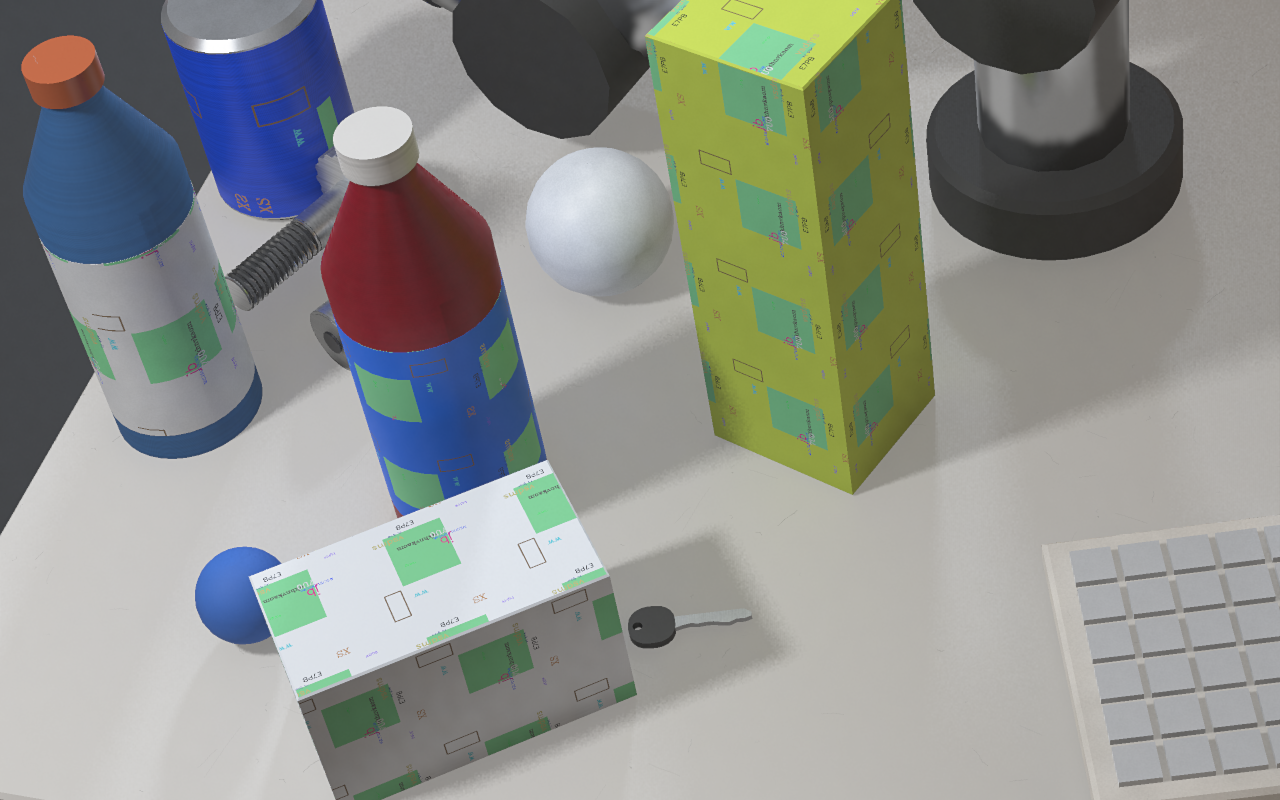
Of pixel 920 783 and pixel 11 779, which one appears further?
pixel 11 779

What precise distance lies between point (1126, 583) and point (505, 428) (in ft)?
0.830

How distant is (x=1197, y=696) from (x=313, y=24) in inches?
19.98

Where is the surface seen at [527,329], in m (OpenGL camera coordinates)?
(-0.051, 0.032, -1.173)

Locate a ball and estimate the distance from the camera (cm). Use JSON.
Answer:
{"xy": [599, 221], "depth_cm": 113.3}

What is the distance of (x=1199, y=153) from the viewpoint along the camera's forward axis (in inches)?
46.90

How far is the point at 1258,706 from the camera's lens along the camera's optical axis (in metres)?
0.958

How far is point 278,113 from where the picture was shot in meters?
1.199

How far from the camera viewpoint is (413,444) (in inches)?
40.81

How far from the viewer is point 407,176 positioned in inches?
38.08

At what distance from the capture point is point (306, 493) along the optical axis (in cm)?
112.1

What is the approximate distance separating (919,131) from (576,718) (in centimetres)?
36.6

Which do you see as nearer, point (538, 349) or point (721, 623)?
point (721, 623)

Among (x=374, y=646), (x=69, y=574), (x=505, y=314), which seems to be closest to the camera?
(x=374, y=646)

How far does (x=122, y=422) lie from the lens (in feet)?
3.752

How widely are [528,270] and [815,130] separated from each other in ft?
0.945

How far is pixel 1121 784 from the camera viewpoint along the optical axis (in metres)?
0.941

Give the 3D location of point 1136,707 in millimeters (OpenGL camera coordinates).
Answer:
(184, -114, -962)
